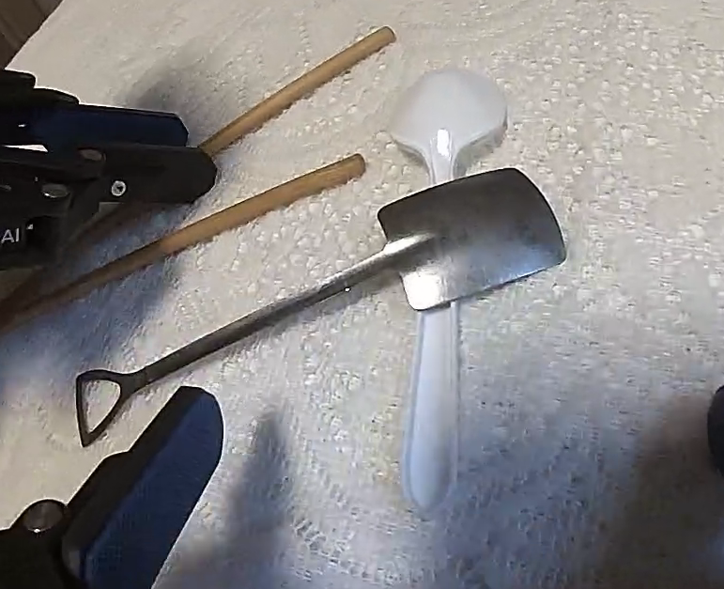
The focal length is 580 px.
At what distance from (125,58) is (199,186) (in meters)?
0.138

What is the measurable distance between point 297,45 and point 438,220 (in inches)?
4.63

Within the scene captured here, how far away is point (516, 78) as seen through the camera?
16.5 centimetres

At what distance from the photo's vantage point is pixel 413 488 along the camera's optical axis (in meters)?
0.121

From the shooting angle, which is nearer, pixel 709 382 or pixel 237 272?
pixel 709 382

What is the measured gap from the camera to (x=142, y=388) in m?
0.161

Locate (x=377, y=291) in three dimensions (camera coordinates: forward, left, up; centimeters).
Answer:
(14.8, -0.4, 0.1)

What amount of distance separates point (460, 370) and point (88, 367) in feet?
0.395

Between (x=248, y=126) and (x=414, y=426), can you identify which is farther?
(x=248, y=126)

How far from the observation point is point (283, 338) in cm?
15.2

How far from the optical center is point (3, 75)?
0.171 meters

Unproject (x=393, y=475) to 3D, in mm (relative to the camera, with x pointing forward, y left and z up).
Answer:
(124, -6, -40)

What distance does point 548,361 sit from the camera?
12.2 cm

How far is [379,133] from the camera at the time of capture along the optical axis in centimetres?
17.5

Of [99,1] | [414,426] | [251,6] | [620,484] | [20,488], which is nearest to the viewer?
[620,484]

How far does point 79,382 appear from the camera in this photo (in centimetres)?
17.2

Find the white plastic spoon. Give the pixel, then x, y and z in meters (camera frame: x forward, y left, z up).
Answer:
[436, 334], at (0.136, -0.017, -0.010)

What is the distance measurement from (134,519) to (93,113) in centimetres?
14.8
